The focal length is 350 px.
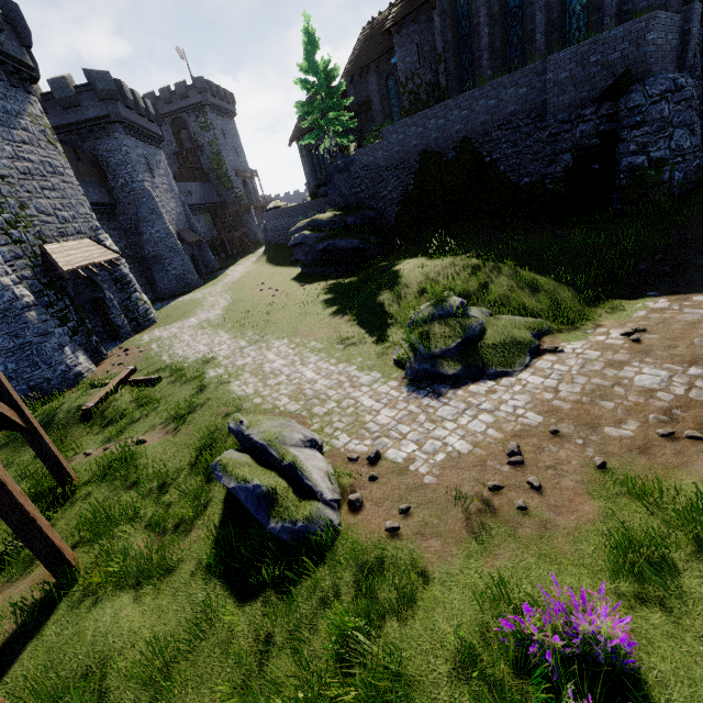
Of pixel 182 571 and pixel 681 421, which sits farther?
pixel 681 421

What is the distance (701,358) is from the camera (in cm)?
707

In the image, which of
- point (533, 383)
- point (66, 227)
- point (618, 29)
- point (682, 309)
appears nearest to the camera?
point (533, 383)

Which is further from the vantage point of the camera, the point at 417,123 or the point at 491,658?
the point at 417,123

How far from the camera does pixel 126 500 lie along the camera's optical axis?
24.1 ft

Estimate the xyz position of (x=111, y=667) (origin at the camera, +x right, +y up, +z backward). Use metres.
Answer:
(-2.94, -3.86, -4.30)

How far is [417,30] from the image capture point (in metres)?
22.5

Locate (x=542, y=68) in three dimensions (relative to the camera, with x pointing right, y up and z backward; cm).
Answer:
(803, 1192, -1481)

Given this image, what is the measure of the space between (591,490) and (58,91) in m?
39.0

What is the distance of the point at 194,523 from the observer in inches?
255

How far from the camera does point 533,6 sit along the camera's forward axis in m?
17.5

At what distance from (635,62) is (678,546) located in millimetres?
16580

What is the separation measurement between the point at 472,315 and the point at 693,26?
15302mm

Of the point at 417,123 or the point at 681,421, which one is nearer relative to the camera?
the point at 681,421

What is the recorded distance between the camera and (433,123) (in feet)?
64.0

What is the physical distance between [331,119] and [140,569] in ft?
100

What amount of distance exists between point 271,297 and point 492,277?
13.8 metres

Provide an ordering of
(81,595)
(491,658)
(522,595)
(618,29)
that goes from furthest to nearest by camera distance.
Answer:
1. (618,29)
2. (81,595)
3. (522,595)
4. (491,658)

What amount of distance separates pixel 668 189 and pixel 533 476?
13275 mm

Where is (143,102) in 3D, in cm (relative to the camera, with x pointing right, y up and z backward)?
(-1960, 2342, -3309)

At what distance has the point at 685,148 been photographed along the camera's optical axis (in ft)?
40.2

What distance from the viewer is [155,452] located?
28.9ft

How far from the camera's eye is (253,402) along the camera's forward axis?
10062mm
